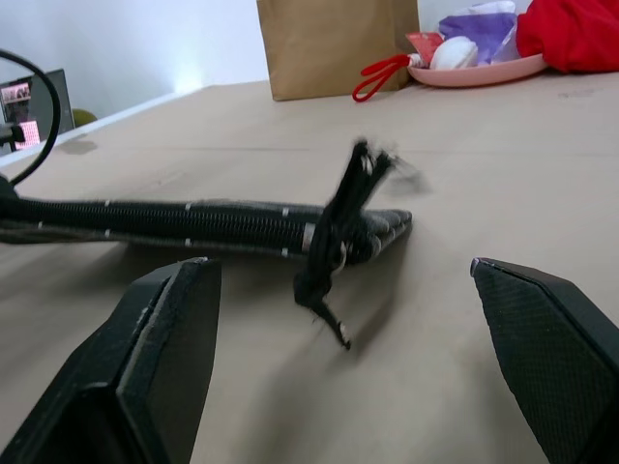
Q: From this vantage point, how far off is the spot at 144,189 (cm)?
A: 38.4 centimeters
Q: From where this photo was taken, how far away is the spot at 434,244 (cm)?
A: 19.0 centimeters
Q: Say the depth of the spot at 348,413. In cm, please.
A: 11.9 centimeters
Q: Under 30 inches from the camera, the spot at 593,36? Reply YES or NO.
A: YES
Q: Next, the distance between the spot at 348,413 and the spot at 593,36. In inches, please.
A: 18.2 inches
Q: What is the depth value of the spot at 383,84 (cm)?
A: 52.5 centimeters
